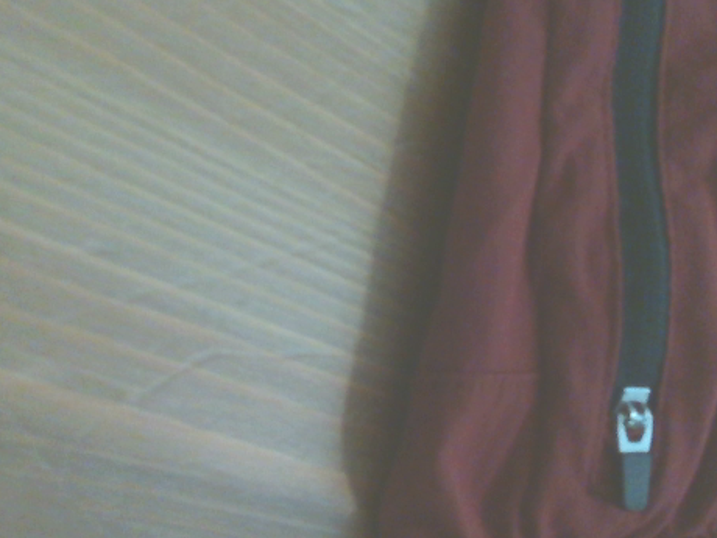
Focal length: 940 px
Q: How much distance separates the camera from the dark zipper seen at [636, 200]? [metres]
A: Somewhere near 0.165 m.
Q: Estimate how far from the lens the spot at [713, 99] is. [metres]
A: Looks like 0.175 m.
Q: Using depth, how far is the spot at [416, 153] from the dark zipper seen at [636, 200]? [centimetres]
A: Looks like 3.9 cm.
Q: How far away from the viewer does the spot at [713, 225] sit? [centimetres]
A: It's about 17.2 cm away.
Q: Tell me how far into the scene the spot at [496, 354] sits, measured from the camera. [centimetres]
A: 15.5 cm, roughly.
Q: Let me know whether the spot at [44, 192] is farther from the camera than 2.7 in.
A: Yes
